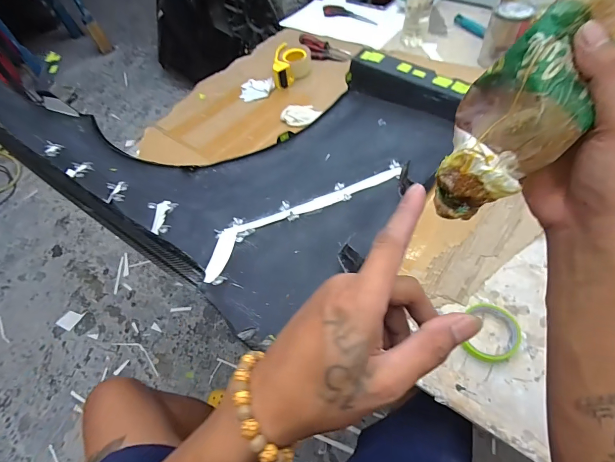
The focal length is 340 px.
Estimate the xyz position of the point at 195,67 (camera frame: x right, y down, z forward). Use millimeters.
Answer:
(-673, -986, 2022)

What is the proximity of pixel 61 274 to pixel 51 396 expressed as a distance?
468 mm

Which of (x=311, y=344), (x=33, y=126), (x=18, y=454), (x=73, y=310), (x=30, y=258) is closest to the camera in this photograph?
(x=311, y=344)

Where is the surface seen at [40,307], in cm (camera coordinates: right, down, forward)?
(-100.6, 28.9, 126.6)

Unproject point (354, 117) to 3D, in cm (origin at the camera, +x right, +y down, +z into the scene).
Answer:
(11.7, -28.0, 82.8)

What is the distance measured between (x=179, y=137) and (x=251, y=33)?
4.298ft

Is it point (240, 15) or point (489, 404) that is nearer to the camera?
point (489, 404)

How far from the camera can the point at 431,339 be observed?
0.187m

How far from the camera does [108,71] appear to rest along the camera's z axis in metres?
2.249

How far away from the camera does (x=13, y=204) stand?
1.600 m

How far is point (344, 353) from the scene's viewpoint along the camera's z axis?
178 millimetres

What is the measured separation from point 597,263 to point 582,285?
0.019 meters

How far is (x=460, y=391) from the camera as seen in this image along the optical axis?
1.612 ft

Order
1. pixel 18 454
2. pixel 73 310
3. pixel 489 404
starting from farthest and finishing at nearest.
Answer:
pixel 73 310 > pixel 18 454 > pixel 489 404

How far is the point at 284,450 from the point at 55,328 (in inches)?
54.19

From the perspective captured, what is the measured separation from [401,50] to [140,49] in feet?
7.053

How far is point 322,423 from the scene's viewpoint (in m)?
0.186

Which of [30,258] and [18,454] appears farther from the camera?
[30,258]

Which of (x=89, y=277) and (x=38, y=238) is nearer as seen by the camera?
(x=89, y=277)

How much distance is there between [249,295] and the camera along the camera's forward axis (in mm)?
536

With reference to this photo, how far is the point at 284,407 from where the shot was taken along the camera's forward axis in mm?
188

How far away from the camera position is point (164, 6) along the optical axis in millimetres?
1830

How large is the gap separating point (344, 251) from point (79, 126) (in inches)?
33.71
